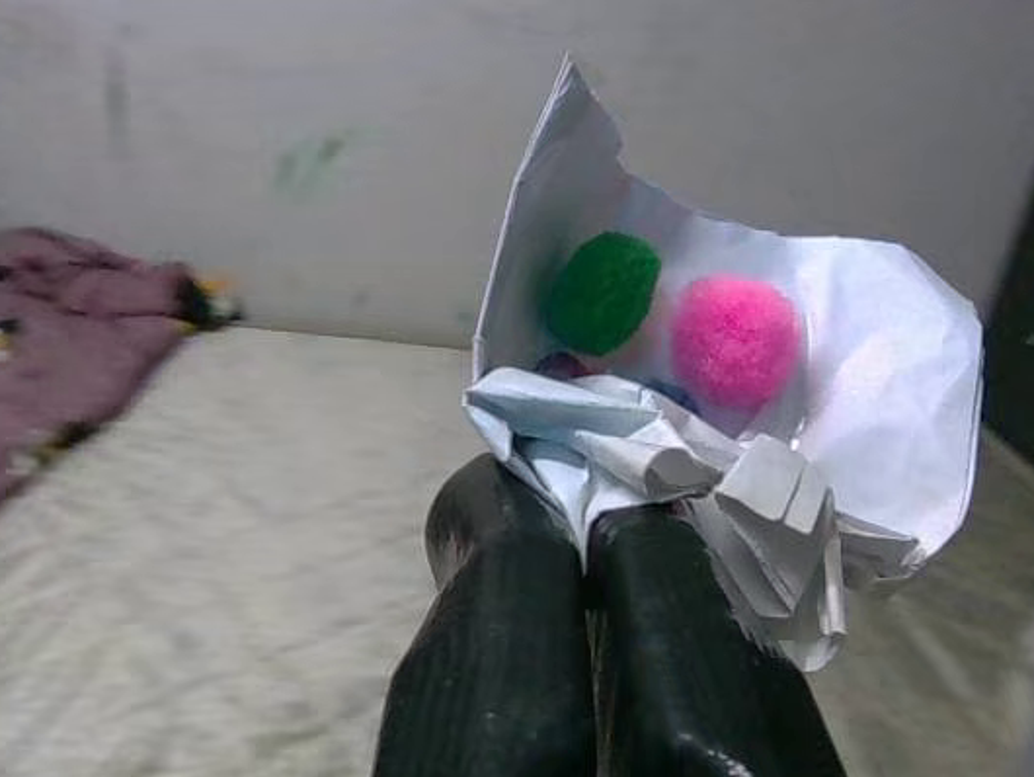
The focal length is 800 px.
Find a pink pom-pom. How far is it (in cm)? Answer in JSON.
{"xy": [730, 336], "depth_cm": 13.4}
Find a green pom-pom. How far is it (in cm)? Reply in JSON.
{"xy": [605, 289], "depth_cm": 12.8}
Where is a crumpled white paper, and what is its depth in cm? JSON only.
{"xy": [738, 420], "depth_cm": 13.3}
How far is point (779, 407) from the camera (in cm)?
13.5
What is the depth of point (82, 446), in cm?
95.6
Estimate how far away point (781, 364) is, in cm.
13.5
